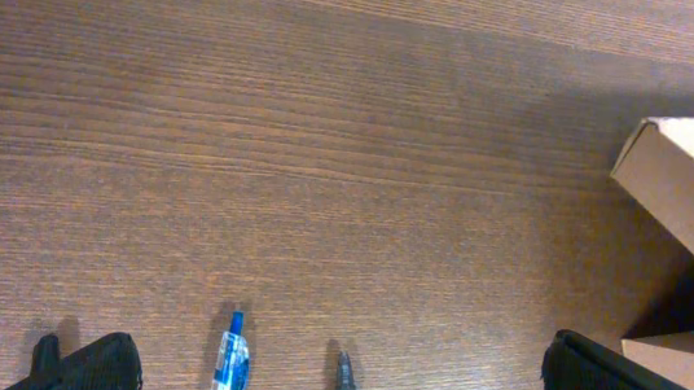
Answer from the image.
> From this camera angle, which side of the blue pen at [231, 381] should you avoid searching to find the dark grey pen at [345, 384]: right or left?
left
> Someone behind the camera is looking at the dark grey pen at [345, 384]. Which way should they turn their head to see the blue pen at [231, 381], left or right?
left
